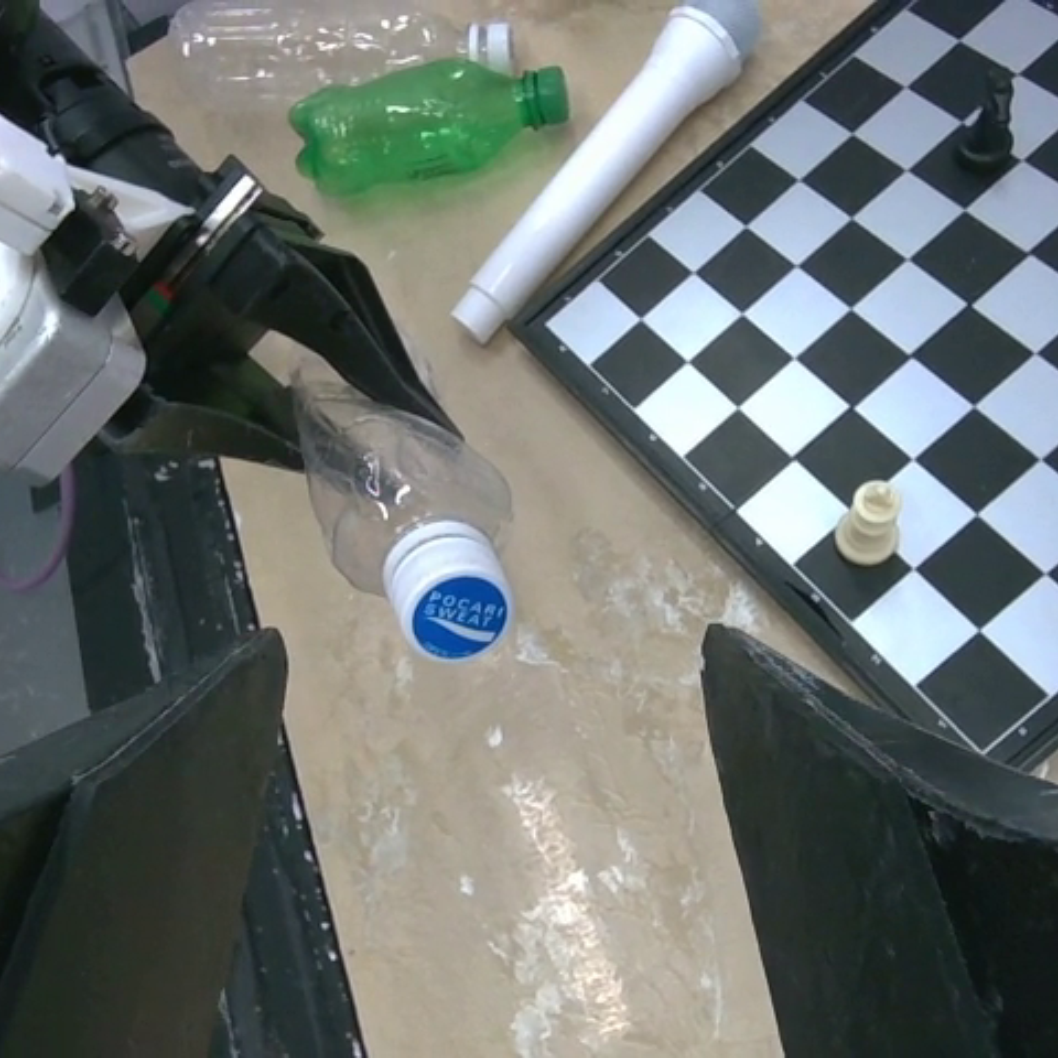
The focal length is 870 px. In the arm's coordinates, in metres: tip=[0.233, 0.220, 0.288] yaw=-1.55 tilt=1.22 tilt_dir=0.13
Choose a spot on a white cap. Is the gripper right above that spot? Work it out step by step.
White cap: at (444, 578)
Spot straight below the gripper: (667, 766)
Gap right in the picture ≈ -0.027 m
Gap up in the picture ≈ 0.028 m
Picture right, in the arm's axes = (cos(yaw), sin(yaw)) = (cos(-1.55), sin(-1.55)) = (0.021, -1.000)
Picture up, in the arm's axes = (-sin(yaw), cos(yaw)) = (1.000, 0.021)
Move = gap right × picture right + gap up × picture up = -0.027 × (0.021, -1.000) + 0.028 × (1.000, 0.021) = (0.027, 0.028) m
Goal = tip + move = (0.233, 0.220) + (0.027, 0.028) = (0.260, 0.248) m
Distance to move = √(0.027² + 0.028²) = 0.039 m
Lined up (within 0.02 m)? 0.039 ≥ 0.02, so no
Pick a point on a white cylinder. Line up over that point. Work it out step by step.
White cylinder: at (693, 60)
Spot straight below the gripper: (667, 766)
Gap right in the picture ≈ 0.042 m
Gap up in the picture ≈ 0.356 m
Picture right, in the arm's axes = (cos(yaw), sin(yaw)) = (cos(-1.55), sin(-1.55)) = (0.021, -1.000)
Picture up, in the arm's axes = (-sin(yaw), cos(yaw)) = (1.000, 0.021)
Move = gap right × picture right + gap up × picture up = 0.042 × (0.021, -1.000) + 0.356 × (1.000, 0.021) = (0.357, -0.035) m
Goal = tip + move = (0.233, 0.220) + (0.357, -0.035) = (0.590, 0.185) m
Distance to move = √(0.357² + (-0.035)²) = 0.359 m
Lined up to begin with (within 0.02 m)? 0.359 ≥ 0.02, so no
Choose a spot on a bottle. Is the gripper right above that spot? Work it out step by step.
Bottle: at (433, 120)
Spot straight below the gripper: (667, 766)
Gap right in the picture ≈ -0.103 m
Gap up in the picture ≈ 0.352 m
Picture right, in the arm's axes = (cos(yaw), sin(yaw)) = (cos(-1.55), sin(-1.55)) = (0.021, -1.000)
Picture up, in the arm's axes = (-sin(yaw), cos(yaw)) = (1.000, 0.021)
Move = gap right × picture right + gap up × picture up = -0.103 × (0.021, -1.000) + 0.352 × (1.000, 0.021) = (0.350, 0.110) m
Goal = tip + move = (0.233, 0.220) + (0.350, 0.110) = (0.583, 0.330) m
Distance to move = √(0.350² + 0.110²) = 0.367 m
Lined up (within 0.02 m)? 0.367 ≥ 0.02, so no
